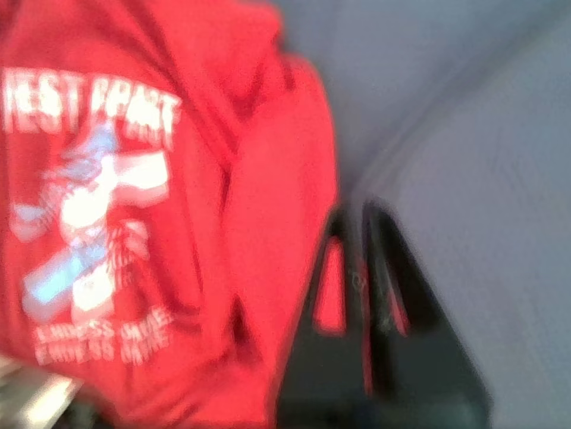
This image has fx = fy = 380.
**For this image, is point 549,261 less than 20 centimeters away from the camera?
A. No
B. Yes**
A

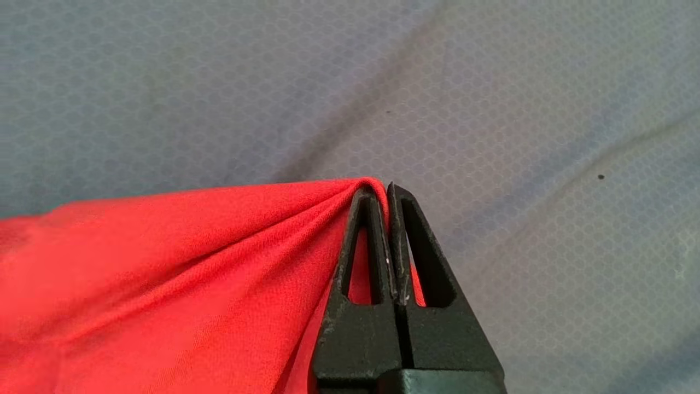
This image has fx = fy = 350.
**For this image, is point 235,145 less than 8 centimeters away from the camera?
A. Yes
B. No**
B

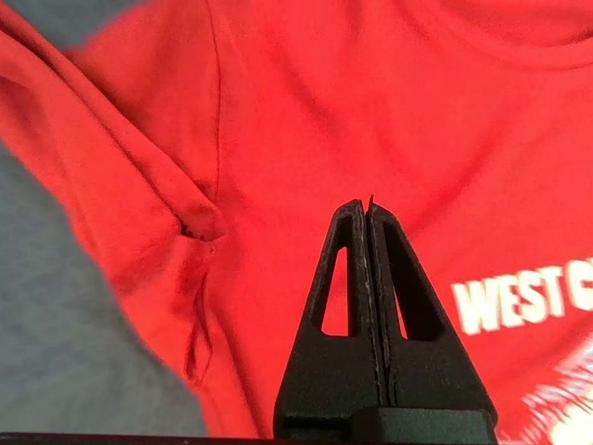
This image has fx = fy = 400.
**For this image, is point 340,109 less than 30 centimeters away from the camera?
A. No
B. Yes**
B

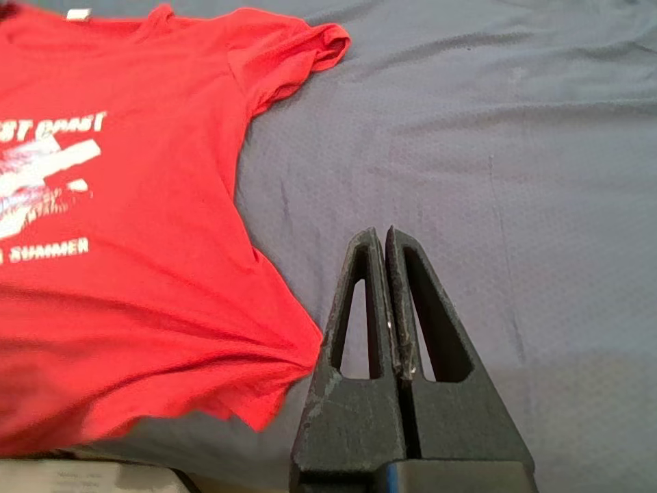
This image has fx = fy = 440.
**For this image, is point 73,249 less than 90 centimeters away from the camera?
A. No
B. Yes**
B

